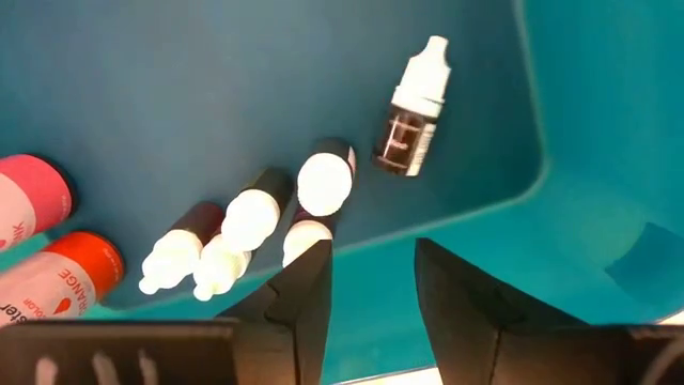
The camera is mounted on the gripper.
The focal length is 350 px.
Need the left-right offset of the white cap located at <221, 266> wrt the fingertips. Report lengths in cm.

Left by 5.2 centimetres.

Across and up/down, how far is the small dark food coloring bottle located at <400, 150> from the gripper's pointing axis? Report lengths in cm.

Right by 1.0 centimetres; up by 2.8 centimetres.

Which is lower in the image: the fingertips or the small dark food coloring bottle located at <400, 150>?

The fingertips.

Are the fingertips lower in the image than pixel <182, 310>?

No.

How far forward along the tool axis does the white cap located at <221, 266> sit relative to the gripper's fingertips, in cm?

0.7 centimetres.

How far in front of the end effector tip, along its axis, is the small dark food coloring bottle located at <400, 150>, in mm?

26 millimetres.

